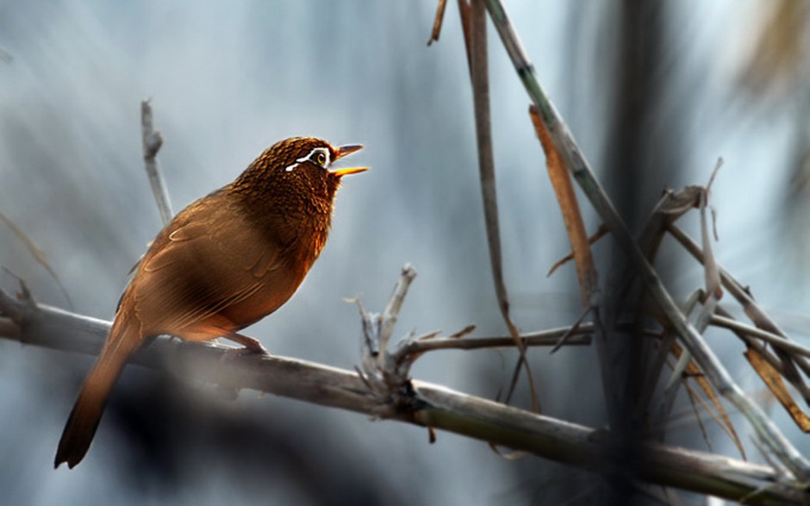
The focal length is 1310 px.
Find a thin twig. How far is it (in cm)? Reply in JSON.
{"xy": [152, 162], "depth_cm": 60.0}
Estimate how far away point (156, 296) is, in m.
0.659
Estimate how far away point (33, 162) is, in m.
0.416
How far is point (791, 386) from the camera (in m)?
0.643
